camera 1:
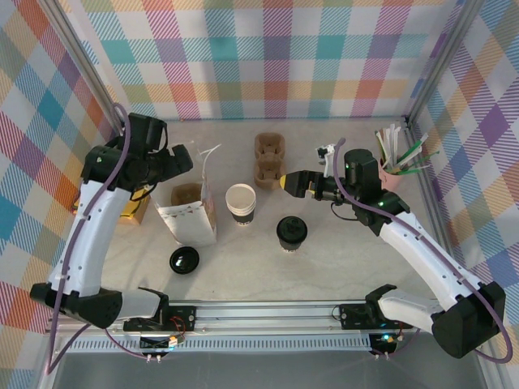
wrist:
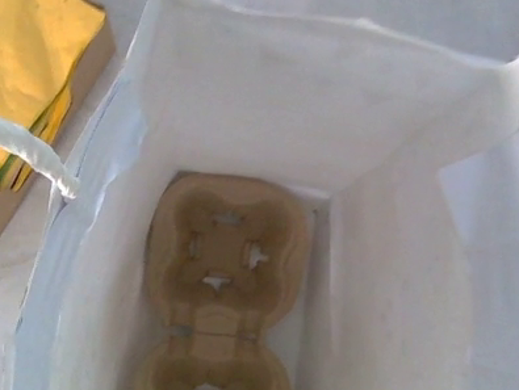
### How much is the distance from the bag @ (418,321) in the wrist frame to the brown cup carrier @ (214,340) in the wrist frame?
Around 16.5 cm.

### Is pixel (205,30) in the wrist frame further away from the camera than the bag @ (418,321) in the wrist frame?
no

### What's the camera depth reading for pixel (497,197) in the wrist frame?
Pixel (497,197) in the wrist frame sits about 17.4 cm away.

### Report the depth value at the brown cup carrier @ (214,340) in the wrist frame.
Maybe 35.1 cm.

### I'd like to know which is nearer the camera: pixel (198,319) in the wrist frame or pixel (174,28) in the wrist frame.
Pixel (174,28) in the wrist frame is closer to the camera.

